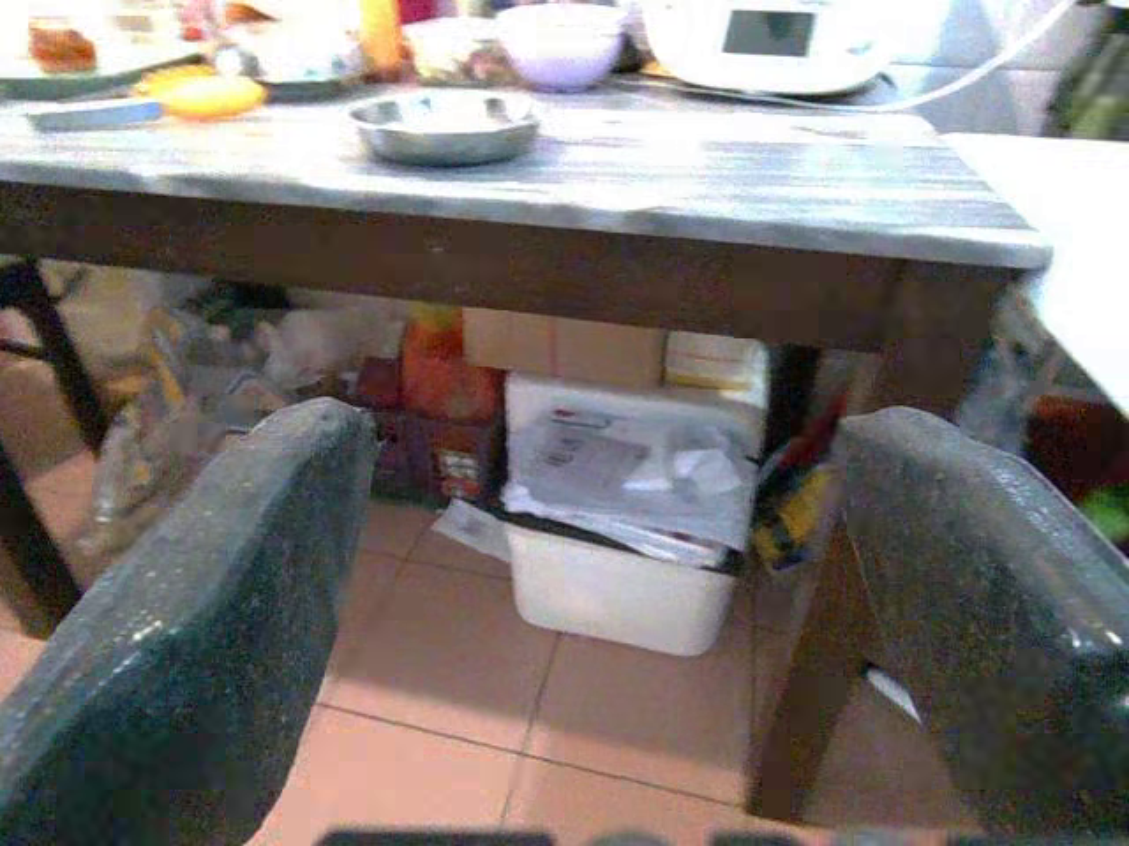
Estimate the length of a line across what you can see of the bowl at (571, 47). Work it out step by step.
True span ≈ 12.7 cm
Opposite edges: (503, 47), (621, 47)
Span in pixels = 621 − 503 = 118 px
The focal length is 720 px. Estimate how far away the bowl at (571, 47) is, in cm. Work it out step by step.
Distance = focal length × true span ÷ span in pixels = 720 × 12.7 ÷ 118 = 77.5 cm
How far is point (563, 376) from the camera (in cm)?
104.6
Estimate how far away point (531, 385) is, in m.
1.050
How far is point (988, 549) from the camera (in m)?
0.069
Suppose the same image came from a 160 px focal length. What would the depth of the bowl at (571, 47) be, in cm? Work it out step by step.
Distance = focal length × true span ÷ span in pixels = 160 × 12.7 ÷ 118 = 17.2 cm
